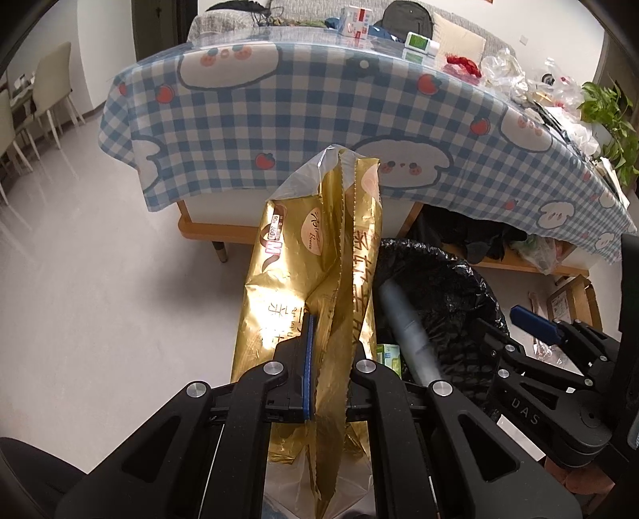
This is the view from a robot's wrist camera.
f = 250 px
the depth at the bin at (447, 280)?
12.1 in
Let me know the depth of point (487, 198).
11.1 in
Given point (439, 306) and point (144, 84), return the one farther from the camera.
Point (439, 306)
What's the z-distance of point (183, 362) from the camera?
16.8 in
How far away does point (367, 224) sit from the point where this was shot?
3.3 in
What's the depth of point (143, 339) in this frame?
17.2 in
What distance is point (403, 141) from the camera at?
9.2 in
